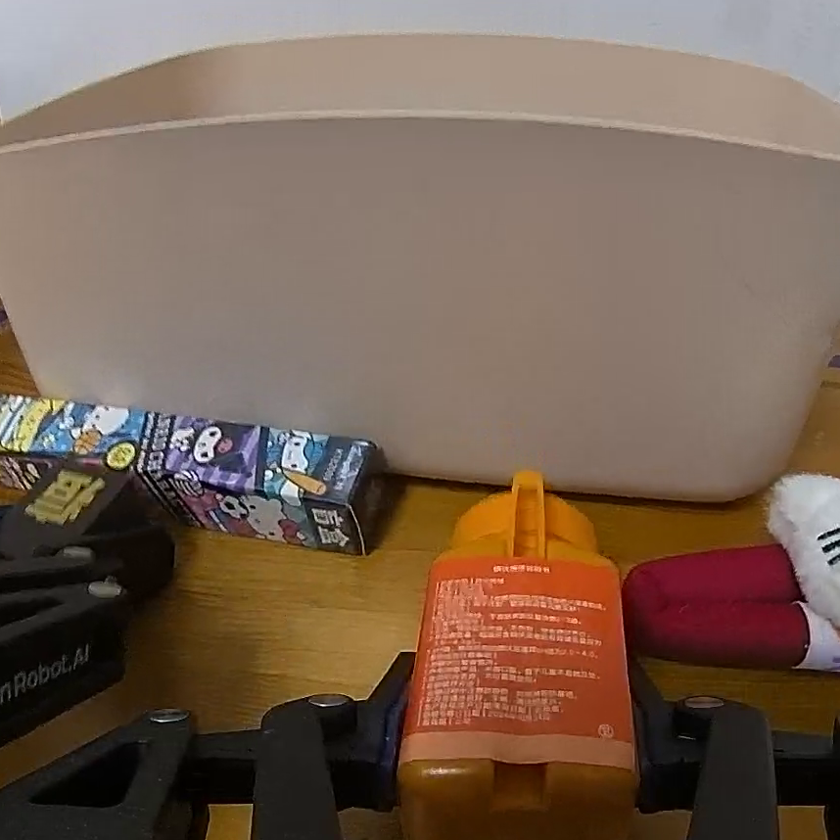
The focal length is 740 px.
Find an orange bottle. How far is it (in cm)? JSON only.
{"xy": [519, 732], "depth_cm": 9.6}
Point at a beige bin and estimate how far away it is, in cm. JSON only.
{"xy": [589, 264], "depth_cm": 16.0}
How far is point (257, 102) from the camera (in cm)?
30.8
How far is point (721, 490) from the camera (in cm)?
21.4
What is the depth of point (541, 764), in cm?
9.2
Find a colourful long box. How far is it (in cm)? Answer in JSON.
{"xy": [306, 490], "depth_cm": 19.0}
